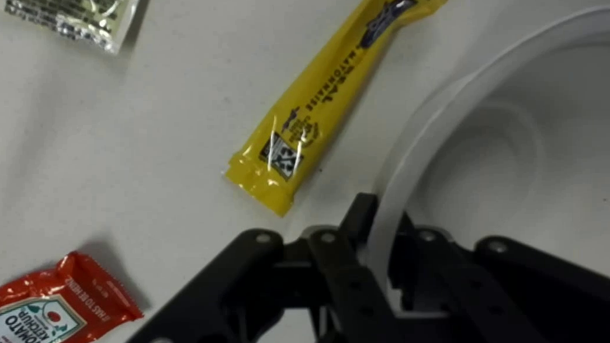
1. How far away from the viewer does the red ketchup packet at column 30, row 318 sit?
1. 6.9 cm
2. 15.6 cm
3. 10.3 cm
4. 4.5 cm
2. 15.6 cm
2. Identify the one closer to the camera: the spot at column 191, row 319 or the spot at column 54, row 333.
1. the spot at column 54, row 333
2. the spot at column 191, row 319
2. the spot at column 191, row 319
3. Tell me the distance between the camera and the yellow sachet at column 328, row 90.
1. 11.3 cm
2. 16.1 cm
2. 16.1 cm
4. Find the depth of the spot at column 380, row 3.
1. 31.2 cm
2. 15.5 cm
2. 15.5 cm
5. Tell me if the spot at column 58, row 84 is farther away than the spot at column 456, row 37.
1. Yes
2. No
2. No
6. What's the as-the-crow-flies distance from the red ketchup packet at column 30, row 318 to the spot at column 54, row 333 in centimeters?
1.0 cm
